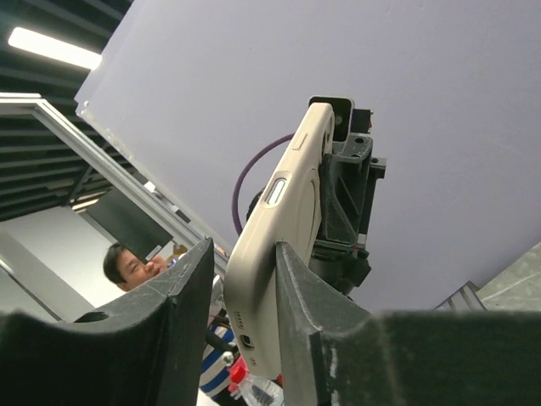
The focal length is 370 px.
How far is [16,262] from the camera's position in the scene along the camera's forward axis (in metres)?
3.152

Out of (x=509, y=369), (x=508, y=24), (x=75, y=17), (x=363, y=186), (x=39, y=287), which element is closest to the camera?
(x=509, y=369)

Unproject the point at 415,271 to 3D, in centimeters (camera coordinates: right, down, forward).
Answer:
(28.3, 13.4, 72.9)

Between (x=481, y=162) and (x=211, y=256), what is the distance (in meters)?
0.658

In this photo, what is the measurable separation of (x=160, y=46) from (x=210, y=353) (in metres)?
1.167

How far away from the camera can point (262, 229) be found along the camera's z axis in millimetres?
139

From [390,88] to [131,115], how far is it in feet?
1.816

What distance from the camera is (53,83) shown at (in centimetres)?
258.1

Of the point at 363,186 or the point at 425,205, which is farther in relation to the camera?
the point at 425,205

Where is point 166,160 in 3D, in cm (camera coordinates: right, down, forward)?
(-23.5, -9.5, 82.3)

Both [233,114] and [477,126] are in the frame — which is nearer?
[477,126]

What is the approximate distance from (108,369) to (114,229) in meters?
0.962

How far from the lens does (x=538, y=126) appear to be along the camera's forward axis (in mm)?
619

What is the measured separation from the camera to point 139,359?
5.5 centimetres

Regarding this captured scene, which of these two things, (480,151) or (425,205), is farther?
(425,205)

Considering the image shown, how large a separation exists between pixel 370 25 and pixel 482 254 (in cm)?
46.0

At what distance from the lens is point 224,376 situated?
4.785ft

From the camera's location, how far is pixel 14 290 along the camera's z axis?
3.069 m

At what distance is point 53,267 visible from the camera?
3140 millimetres

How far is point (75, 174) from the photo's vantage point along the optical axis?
373.8 centimetres

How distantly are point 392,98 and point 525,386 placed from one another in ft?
2.279

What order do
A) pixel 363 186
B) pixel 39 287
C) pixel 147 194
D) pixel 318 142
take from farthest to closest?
pixel 39 287, pixel 147 194, pixel 363 186, pixel 318 142

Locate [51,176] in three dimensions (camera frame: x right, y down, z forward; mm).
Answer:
(-2092, -255, 3418)
